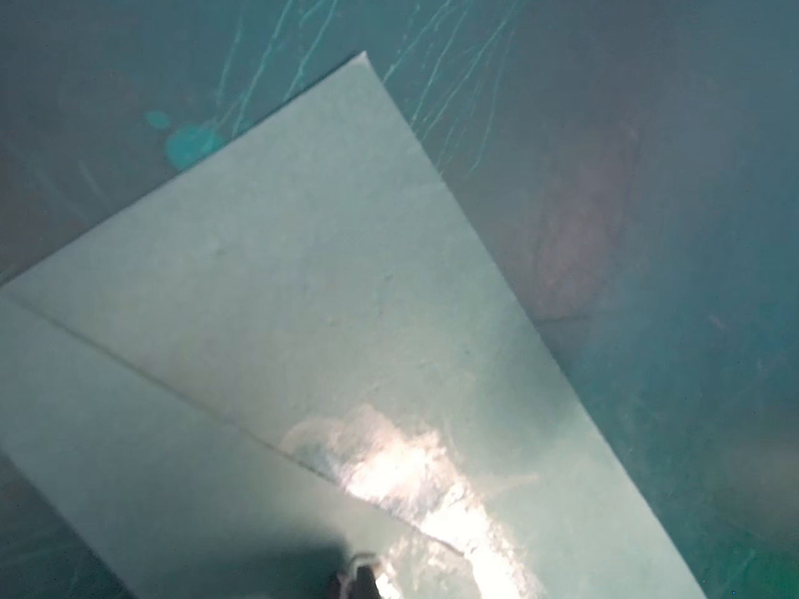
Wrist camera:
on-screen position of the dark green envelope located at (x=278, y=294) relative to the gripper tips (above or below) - above
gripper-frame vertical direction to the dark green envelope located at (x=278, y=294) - up
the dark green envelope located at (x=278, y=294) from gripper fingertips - 0.061 m
